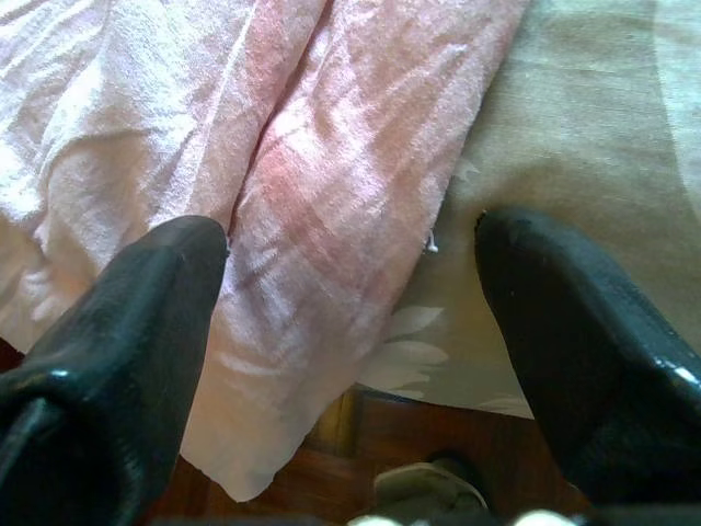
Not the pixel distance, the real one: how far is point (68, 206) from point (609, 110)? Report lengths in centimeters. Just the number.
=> 13.2
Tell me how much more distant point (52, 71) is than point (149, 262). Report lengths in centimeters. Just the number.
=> 4.6
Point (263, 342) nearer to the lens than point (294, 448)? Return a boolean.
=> True
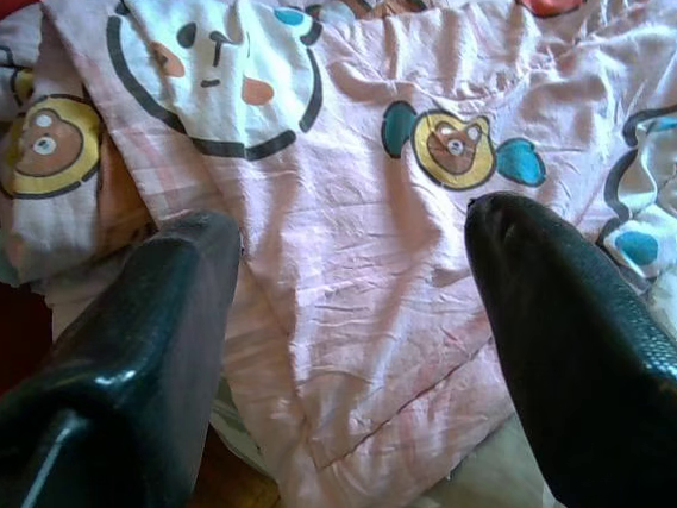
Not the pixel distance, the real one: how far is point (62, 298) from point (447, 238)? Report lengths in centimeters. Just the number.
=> 30.5
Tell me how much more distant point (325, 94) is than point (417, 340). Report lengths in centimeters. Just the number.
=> 7.0
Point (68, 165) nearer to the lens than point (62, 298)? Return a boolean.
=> True
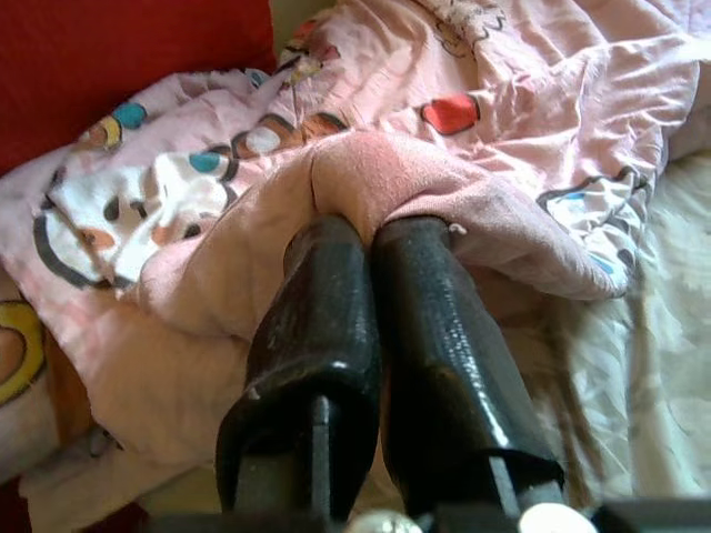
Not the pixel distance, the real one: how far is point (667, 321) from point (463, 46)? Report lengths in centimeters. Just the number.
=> 41.9
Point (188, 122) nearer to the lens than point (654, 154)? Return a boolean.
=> False
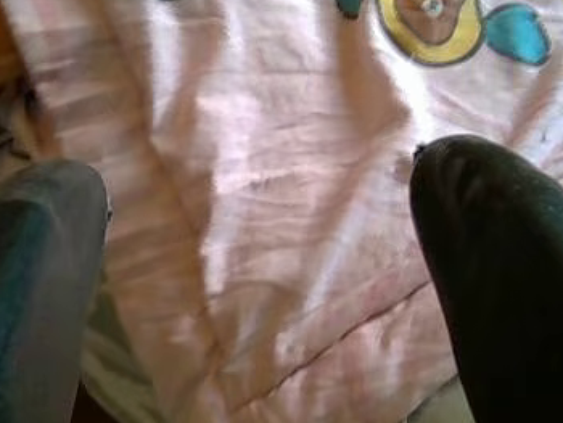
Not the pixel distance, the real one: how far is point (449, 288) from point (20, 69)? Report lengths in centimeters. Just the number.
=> 30.9
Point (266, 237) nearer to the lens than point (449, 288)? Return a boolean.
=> False
